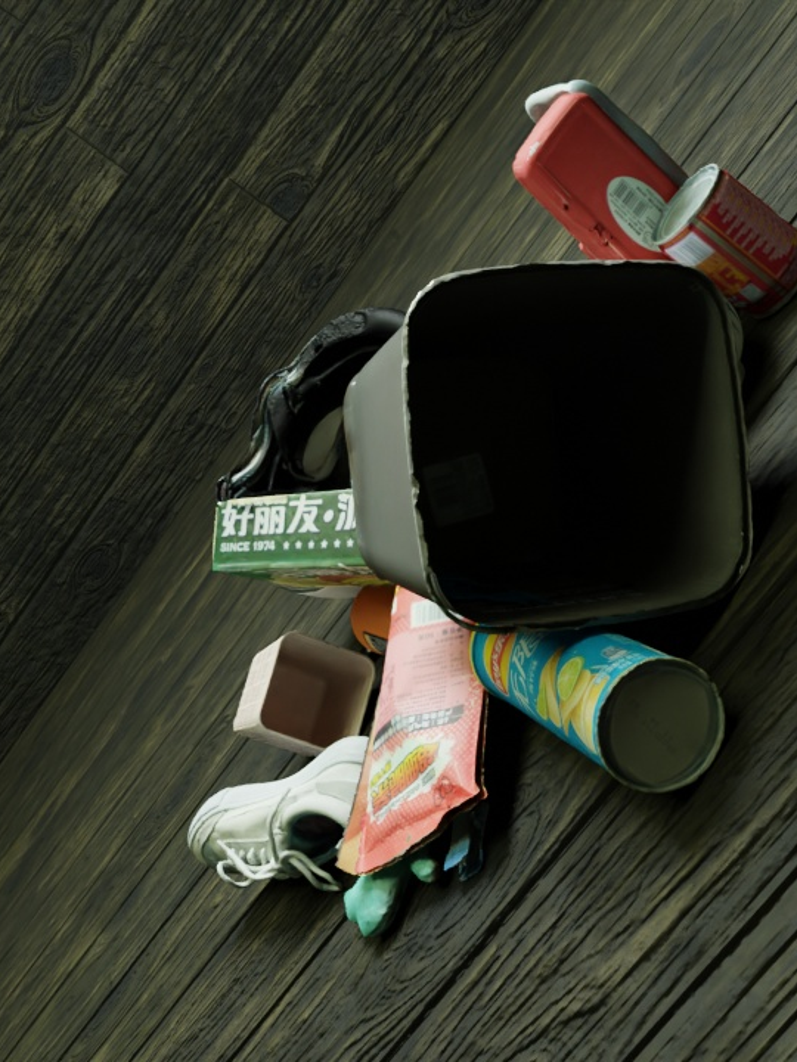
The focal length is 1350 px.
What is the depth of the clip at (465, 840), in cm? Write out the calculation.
Edges: (480, 800), (464, 881)
Real span across the view: about 5.1 cm
Span in the image = sqrt((480 - 464)^2 + (881 - 800)^2) = 83 px
Depth = focal length * real span / span in the image = 1350 * 5.1 / 83 = 83.0 cm
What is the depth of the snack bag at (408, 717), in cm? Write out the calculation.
Edges: (423, 596), (362, 876)
Real span across the view: about 19.3 cm
Span in the image = sqrt((423 - 362)^2 + (876 - 596)^2) = 287 px
Depth = focal length * real span / span in the image = 1350 * 19.3 / 287 = 90.8 cm
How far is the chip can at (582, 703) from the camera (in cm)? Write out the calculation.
Edges: (477, 632), (695, 782)
Real span across the view: about 15.0 cm
Span in the image = sqrt((695 - 477)^2 + (782 - 632)^2) = 265 px
Depth = focal length * real span / span in the image = 1350 * 15.0 / 265 = 76.4 cm
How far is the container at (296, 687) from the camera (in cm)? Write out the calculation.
Edges: (246, 675), (365, 714)
Real span across the view: about 11.1 cm
Span in the image = sqrt((365 - 246)^2 + (714 - 675)^2) = 125 px
Depth = focal length * real span / span in the image = 1350 * 11.1 / 125 = 119.9 cm
